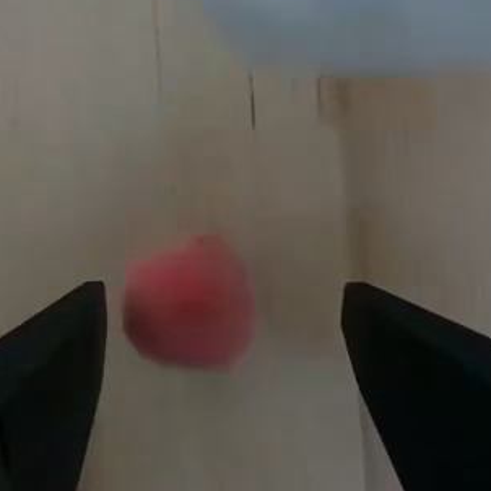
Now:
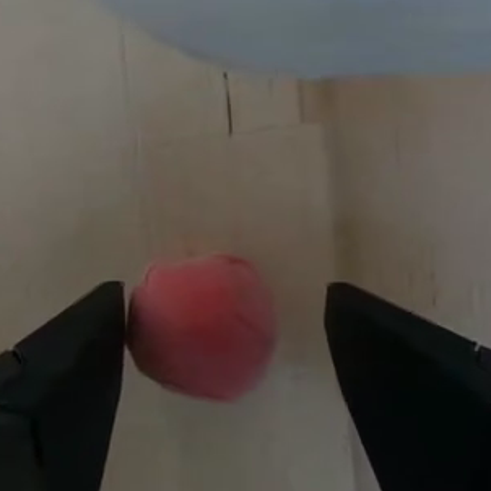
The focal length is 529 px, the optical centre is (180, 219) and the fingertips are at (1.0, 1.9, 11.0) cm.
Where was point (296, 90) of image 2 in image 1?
[315, 91]
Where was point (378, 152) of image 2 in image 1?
[388, 151]
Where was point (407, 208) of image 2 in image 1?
[414, 206]
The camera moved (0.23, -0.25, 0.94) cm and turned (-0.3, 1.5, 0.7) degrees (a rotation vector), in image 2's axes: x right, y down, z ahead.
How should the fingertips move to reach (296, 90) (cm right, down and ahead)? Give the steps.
Match in image 1: (315, 91)
Lens distortion: small
Corrected for the turn = (315, 91) rotated by (0.3, -1.5, -0.7) degrees = (299, 87)
Shift in x = 299 - 296 = 3 px, too small to triangulate
Estimated depth ~ 11.6 cm
Right of the camera = (x - centre x) * depth / focal length = (296 - 180) * 11.6 / 529 = 2.5 cm
Down from the camera = (y - centre y) * depth / focal length = (90 - 219) * 11.6 / 529 = -2.8 cm
From the fingertips = (right, down, depth) - fingertips = (2.5, -2.8, 11.6) - (1.0, 1.9, 11.0) = (1.5, -4.7, 0.6) cm
If I closed now, would that point be between the fingertips? no
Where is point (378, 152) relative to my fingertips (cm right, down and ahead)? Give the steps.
Match in image 1: (388, 151)
Lens distortion: small
Corrected for the turn = (388, 151) rotated by (0.3, -1.5, -0.7) degrees = (371, 146)
Shift in x = 371 - 378 = -7 px, too small to triangulate
Estimated depth ~ 11.7 cm
Right of the camera = (x - centre x) * depth / focal length = (378 - 180) * 11.7 / 529 = 4.4 cm
Down from the camera = (y - centre y) * depth / focal length = (152 - 219) * 11.7 / 529 = -1.5 cm
From the fingertips = (right, down, depth) - fingertips = (4.4, -1.5, 11.7) - (1.0, 1.9, 11.0) = (3.4, -3.4, 0.7) cm
If I closed now, would that point be between the fingertips? no
